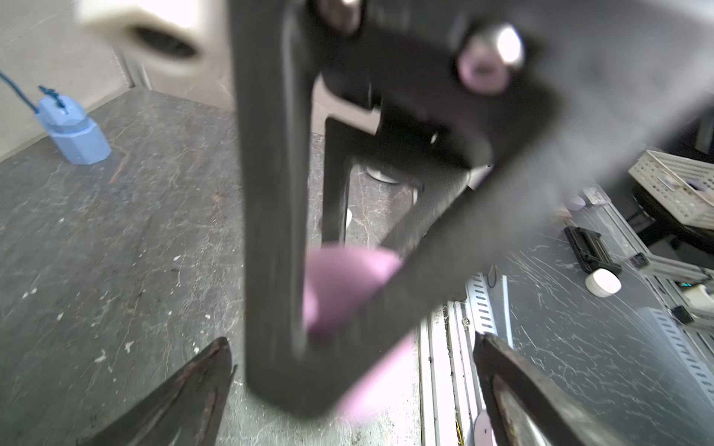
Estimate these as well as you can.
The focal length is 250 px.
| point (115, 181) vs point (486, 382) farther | point (115, 181) |
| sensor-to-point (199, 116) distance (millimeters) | 586 |
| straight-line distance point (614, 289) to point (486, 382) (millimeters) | 577 |
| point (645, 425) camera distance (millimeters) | 347 |
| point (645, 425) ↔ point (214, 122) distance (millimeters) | 904 |
